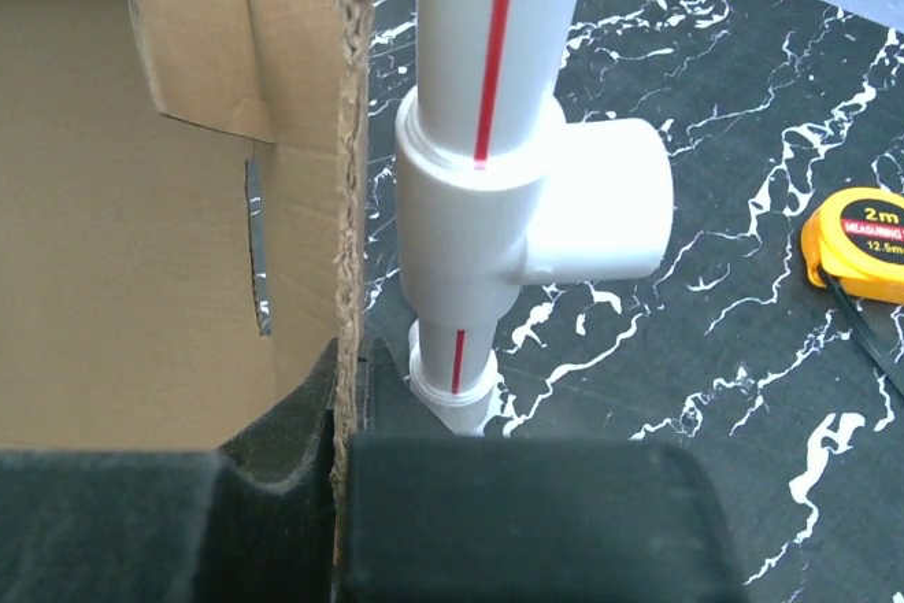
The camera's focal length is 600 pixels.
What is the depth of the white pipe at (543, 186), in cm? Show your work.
Real size ≈ 5.8 cm
Edge pixels: (398, 190), (670, 183)
Size in the image = √((670 − 398)² + (190 − 183)²) = 272 px
Distance from the camera = focal length × real size ÷ size in the image = 600 × 5.8 ÷ 272 = 12.8 cm
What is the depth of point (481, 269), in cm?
13.3
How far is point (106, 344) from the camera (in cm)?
24.4
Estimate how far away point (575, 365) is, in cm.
27.6
